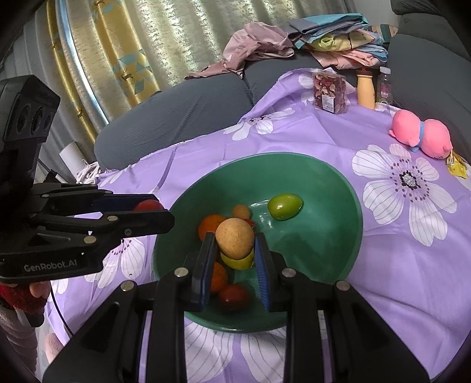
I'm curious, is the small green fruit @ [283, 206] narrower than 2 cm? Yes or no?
no
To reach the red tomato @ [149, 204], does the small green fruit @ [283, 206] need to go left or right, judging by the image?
left
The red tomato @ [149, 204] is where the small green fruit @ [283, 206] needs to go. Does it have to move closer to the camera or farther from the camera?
closer
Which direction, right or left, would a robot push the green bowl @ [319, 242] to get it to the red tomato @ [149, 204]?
left
